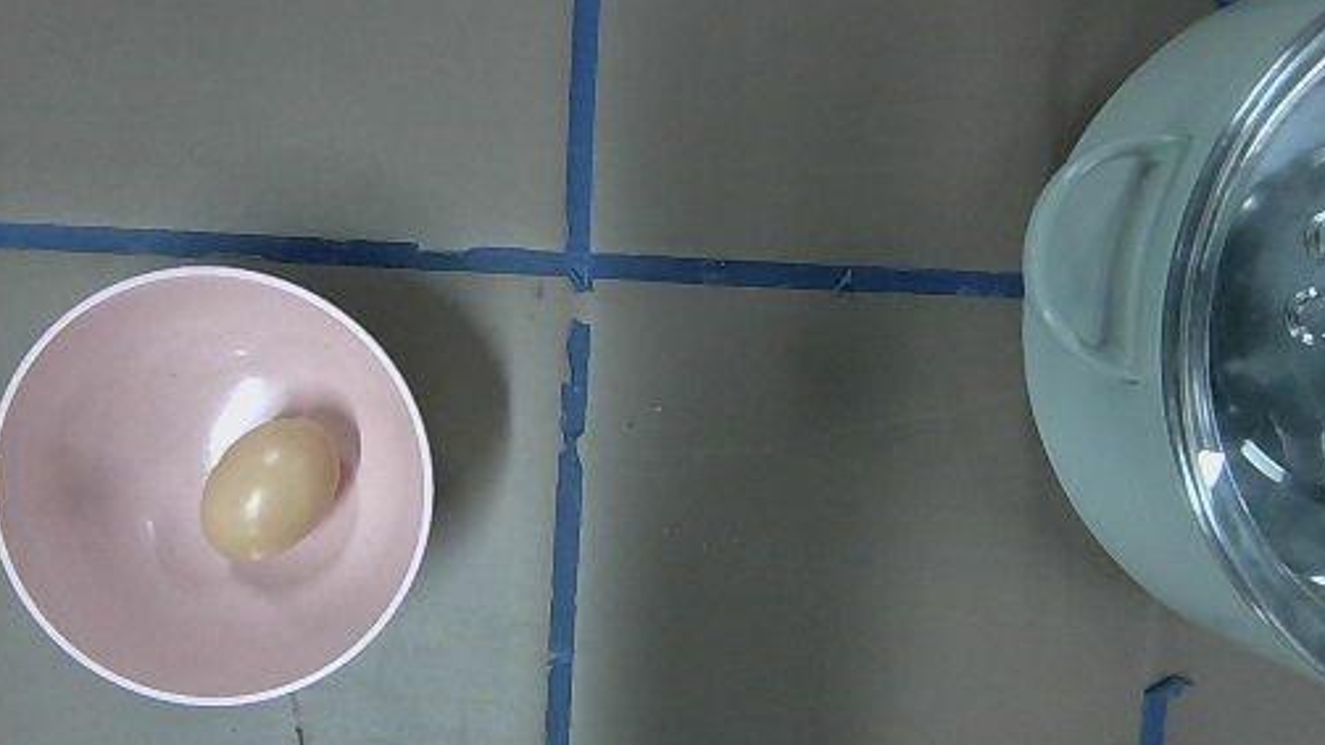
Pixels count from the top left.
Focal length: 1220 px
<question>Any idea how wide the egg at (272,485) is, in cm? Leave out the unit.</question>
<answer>4</answer>
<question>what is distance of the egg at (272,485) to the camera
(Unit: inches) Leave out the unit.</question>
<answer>17</answer>
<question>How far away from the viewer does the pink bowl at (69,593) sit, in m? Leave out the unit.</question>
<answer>0.43</answer>
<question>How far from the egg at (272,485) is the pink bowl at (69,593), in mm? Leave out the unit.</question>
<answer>78</answer>
